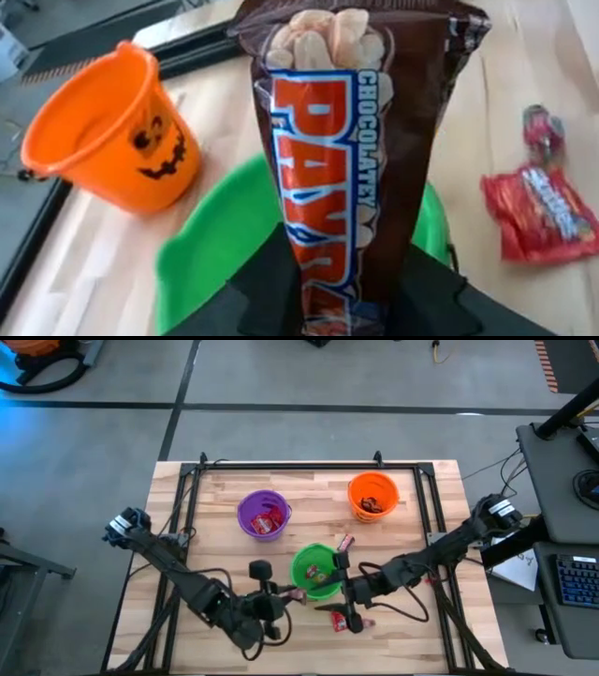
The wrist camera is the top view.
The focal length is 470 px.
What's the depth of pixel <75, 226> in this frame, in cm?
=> It's 58.5 cm away.
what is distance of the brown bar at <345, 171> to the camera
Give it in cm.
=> I'd estimate 7.4 cm.
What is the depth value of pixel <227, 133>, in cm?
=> Maybe 56.3 cm.
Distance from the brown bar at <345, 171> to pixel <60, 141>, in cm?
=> 52.3 cm
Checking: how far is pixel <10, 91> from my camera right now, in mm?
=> About 3497 mm from the camera.
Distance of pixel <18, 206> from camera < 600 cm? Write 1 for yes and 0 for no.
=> 1
